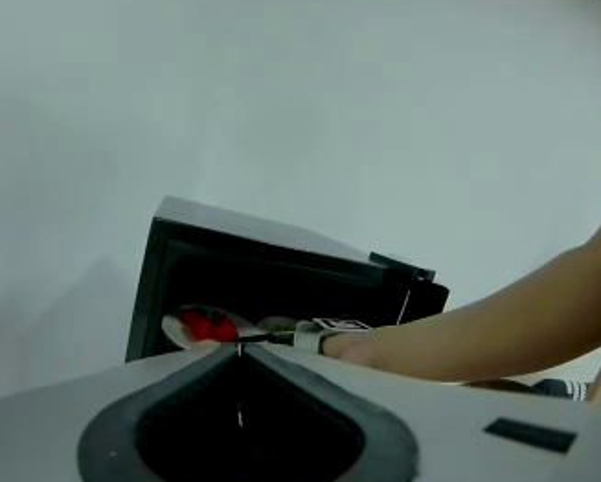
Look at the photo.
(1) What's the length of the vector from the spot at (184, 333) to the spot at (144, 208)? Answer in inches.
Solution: 23.8 inches
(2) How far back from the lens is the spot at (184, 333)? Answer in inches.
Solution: 13.4 inches
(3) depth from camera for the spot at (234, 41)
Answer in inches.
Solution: 36.0 inches
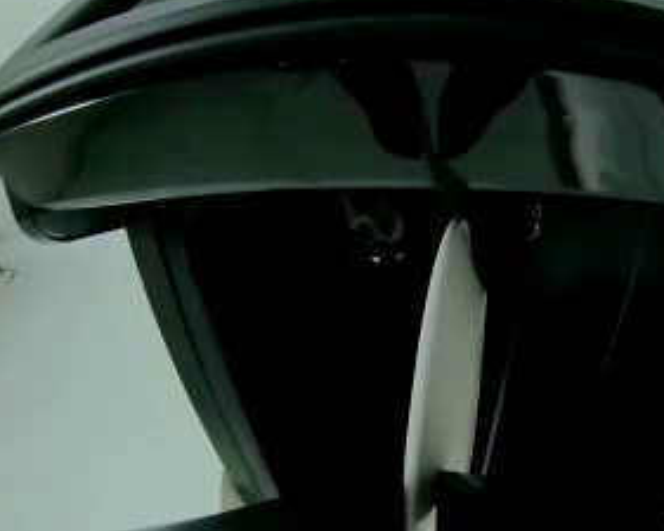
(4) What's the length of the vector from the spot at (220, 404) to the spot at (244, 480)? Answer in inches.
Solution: 3.0 inches
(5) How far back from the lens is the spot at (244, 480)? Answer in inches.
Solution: 8.8 inches
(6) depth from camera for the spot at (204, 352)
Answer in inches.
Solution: 7.0 inches
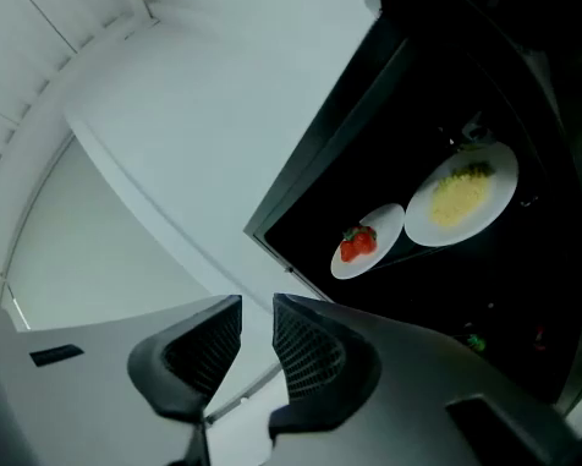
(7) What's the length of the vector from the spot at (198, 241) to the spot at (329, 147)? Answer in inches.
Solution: 27.4 inches
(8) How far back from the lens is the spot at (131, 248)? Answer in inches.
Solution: 31.1 inches
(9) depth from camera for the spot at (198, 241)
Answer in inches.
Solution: 27.4 inches
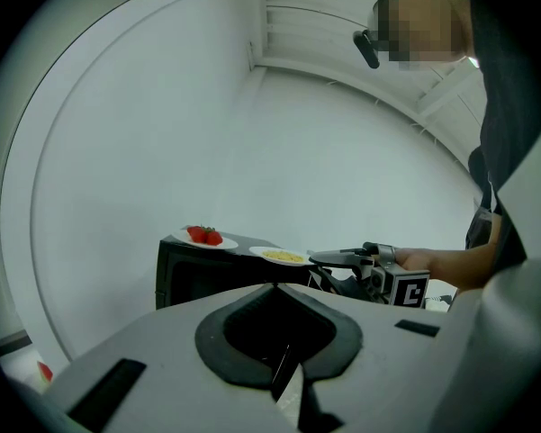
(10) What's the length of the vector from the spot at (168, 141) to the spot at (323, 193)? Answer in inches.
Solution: 40.8 inches
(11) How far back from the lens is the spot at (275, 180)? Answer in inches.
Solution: 39.4 inches
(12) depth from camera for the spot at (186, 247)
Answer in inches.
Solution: 9.2 inches
